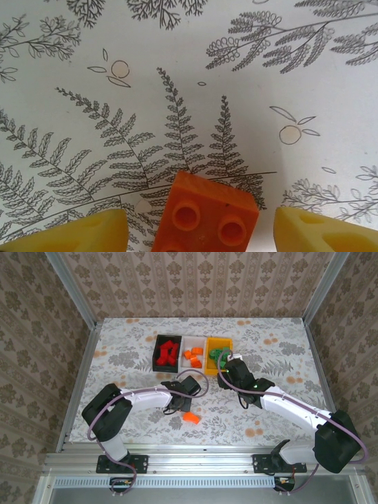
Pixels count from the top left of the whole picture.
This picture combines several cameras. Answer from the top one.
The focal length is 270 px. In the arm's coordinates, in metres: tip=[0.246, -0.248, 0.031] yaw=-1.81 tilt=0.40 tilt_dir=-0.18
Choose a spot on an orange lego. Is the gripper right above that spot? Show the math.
Orange lego: at (200, 232)
Going straight down, the gripper lands at: (201, 219)
Offset right in the picture ≈ 0.000 m
Offset up in the picture ≈ -0.004 m
Picture right, in the arm's axes = (cos(yaw), sin(yaw)) = (cos(-1.81), sin(-1.81)) = (-0.237, -0.972)
Picture up, in the arm's axes = (-sin(yaw), cos(yaw)) = (0.972, -0.237)
Move = offset right × picture right + offset up × picture up = 0.000 × (-0.237, -0.972) + (-0.004) × (0.972, -0.237) = (-0.004, 0.001) m
New position = tip + move = (0.246, -0.248) + (-0.004, 0.001) = (0.242, -0.247) m
Distance to move = √((-0.004)² + 0.001²) = 0.004 m
Lined up (within 0.02 m)? 0.004 < 0.02, so yes
